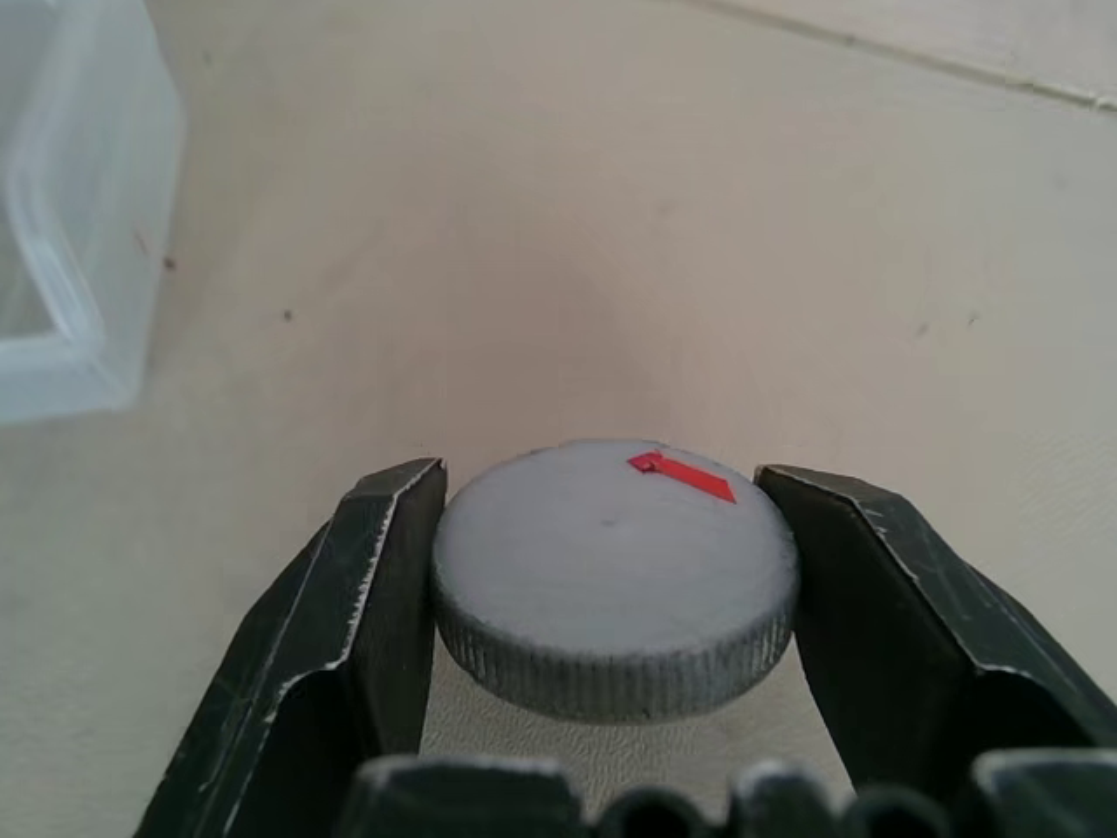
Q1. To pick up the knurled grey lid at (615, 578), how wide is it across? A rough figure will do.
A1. around 4 cm

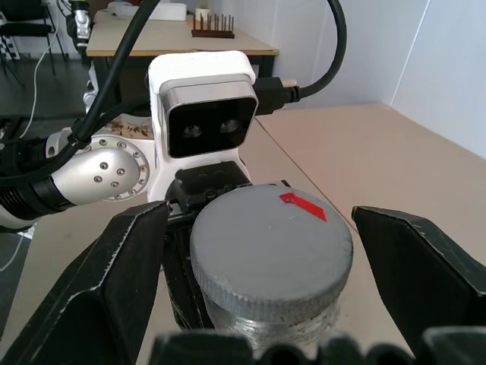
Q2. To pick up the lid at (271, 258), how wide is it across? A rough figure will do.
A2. around 5 cm

